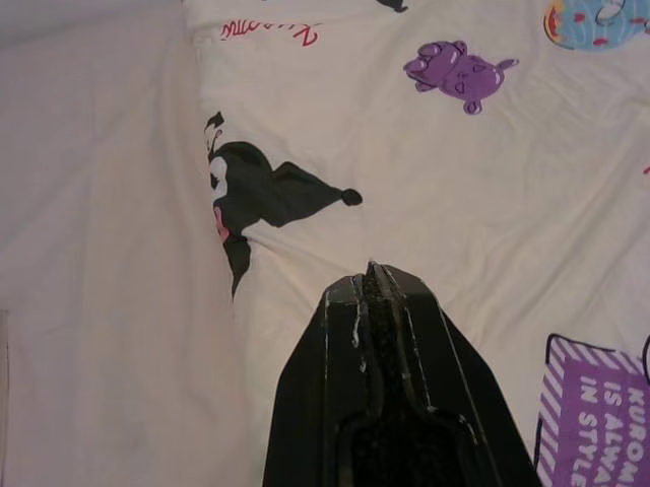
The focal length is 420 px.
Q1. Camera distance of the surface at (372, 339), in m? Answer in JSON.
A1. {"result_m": 0.072}

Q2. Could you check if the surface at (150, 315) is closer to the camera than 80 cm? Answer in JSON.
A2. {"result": true}

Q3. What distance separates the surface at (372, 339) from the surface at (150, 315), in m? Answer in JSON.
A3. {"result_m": 0.346}

